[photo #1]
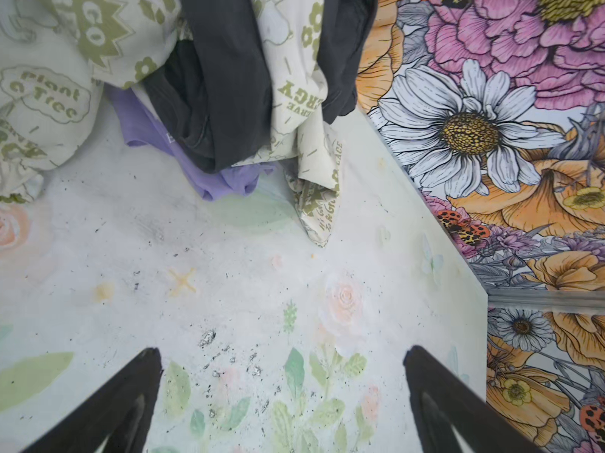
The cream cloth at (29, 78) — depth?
151 mm
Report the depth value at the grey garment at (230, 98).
202 mm
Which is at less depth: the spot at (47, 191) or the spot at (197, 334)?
The spot at (47, 191)
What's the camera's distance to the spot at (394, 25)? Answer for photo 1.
421 mm
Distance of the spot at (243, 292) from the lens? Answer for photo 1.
285 mm
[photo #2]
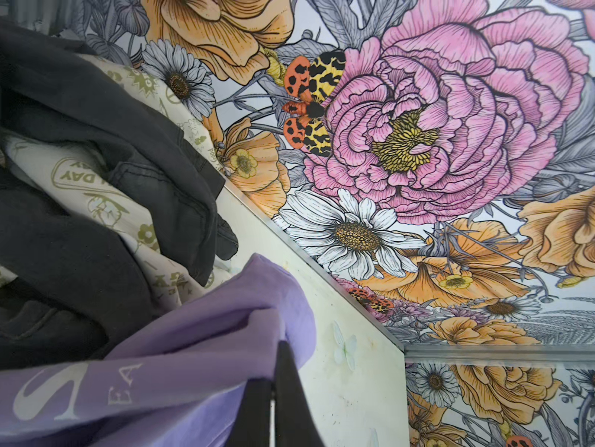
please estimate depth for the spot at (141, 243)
175 mm
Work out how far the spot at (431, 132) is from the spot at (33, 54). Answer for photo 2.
445 mm
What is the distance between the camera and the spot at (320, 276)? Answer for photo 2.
664 mm
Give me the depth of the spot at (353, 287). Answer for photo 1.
411 mm
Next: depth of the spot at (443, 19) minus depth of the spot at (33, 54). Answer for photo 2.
138 mm
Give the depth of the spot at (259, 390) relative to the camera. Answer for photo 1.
281 mm
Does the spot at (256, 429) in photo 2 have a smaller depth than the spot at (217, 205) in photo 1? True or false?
True
